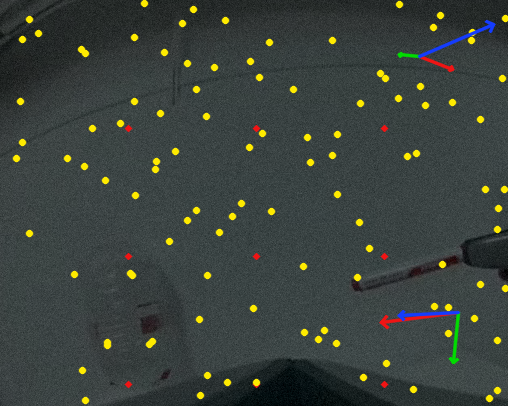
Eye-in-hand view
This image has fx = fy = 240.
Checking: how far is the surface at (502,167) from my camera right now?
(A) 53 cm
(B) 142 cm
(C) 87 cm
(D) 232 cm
(C)
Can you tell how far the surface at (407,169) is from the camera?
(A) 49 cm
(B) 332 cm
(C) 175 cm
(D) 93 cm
(D)
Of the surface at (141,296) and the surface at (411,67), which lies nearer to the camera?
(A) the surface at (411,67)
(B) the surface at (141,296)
(B)
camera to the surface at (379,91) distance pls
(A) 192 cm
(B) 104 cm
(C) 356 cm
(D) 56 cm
(B)
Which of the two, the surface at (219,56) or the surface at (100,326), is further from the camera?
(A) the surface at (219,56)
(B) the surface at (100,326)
(A)
